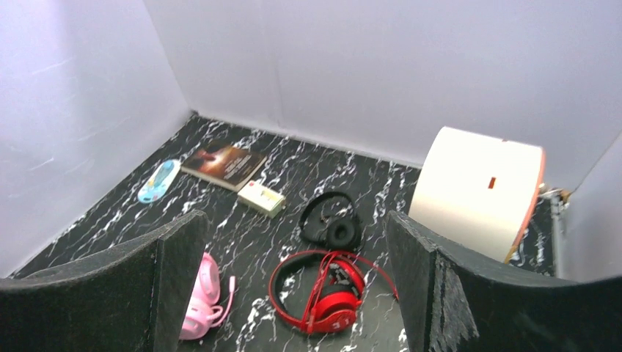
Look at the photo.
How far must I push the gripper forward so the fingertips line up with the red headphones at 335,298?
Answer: roughly 11.2 cm
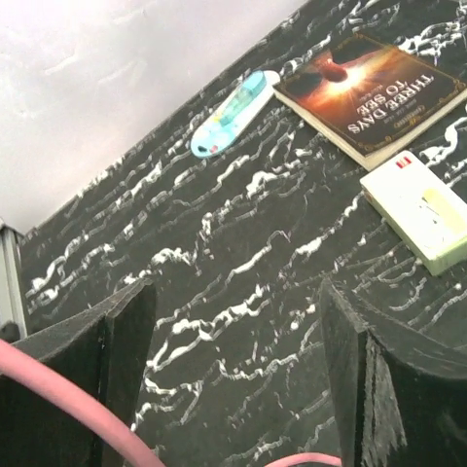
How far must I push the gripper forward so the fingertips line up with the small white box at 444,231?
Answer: roughly 14.0 cm
